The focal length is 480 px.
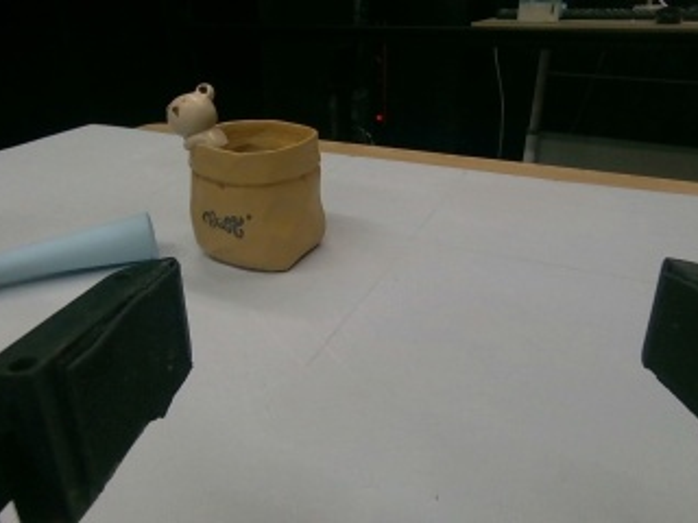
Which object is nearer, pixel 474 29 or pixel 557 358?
pixel 557 358

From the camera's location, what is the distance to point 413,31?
1151mm

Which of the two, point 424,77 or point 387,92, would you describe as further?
point 387,92

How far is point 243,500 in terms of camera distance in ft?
0.538

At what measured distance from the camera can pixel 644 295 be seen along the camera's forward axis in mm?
249

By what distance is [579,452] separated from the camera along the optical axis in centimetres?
16.9

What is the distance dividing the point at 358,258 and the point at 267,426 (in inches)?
5.39

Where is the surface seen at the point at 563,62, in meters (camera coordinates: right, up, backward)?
(0.684, 0.635, -1.461)

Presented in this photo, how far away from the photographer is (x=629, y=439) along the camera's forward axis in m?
0.172

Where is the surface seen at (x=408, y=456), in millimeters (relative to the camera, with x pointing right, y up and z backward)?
(22, -72, -173)

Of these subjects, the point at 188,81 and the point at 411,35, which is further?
the point at 188,81

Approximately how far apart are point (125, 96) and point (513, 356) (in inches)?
60.78

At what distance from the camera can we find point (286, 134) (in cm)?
30.8

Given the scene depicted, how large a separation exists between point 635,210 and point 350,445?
288mm

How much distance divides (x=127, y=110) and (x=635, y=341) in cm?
157.3

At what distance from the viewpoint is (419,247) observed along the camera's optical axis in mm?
312

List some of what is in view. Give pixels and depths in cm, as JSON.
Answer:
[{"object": "handle", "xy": [35, 264], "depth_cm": 29.6}, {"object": "pot", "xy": [254, 195], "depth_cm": 26.9}]

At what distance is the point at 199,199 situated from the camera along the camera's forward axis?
0.944ft
